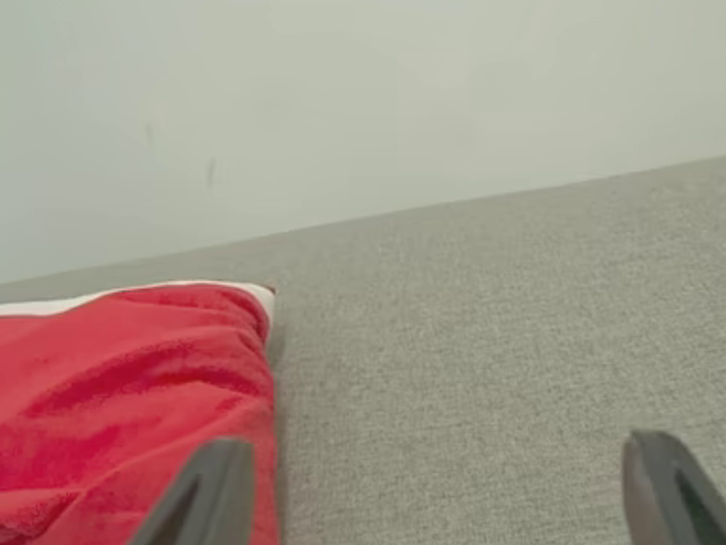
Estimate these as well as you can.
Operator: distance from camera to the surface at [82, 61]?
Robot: Around 0.681 meters
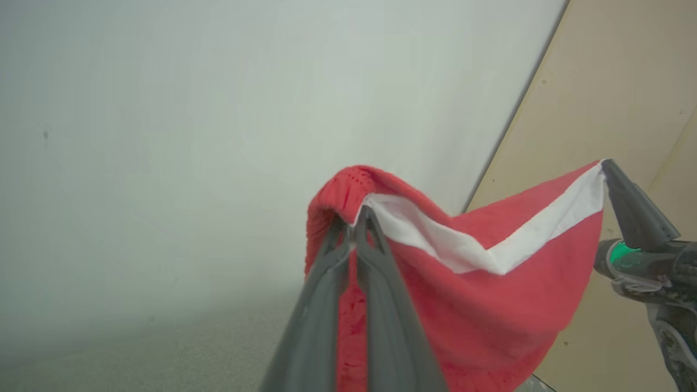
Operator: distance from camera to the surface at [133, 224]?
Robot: Around 0.418 meters
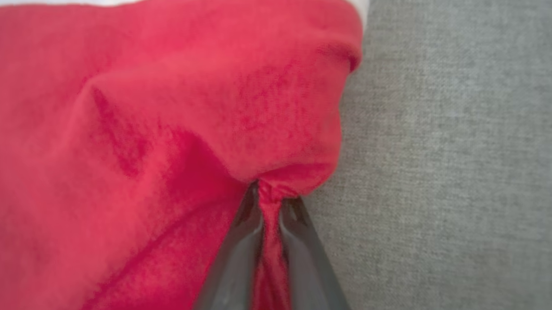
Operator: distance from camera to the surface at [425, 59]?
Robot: Around 0.092 meters
